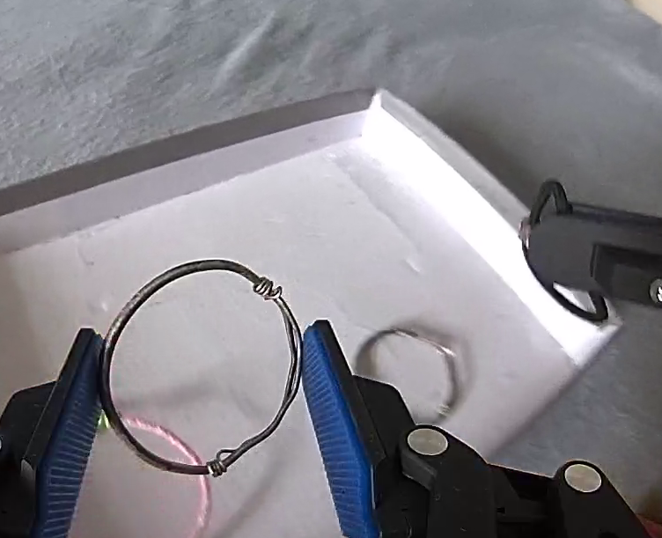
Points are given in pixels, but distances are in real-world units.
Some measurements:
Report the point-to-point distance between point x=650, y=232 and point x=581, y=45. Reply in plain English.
My estimate is 0.515 metres.
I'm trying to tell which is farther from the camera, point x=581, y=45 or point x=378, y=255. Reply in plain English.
The more distant is point x=581, y=45.
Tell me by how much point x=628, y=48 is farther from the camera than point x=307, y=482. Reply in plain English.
Something like 0.355 metres.
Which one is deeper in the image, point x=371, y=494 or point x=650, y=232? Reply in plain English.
Point x=650, y=232 is more distant.
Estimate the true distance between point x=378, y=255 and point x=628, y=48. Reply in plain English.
Estimated: 0.507 metres.
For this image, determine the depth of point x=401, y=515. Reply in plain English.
0.075 metres, roughly.
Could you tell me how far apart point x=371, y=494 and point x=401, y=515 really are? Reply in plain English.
Estimated: 0.006 metres.
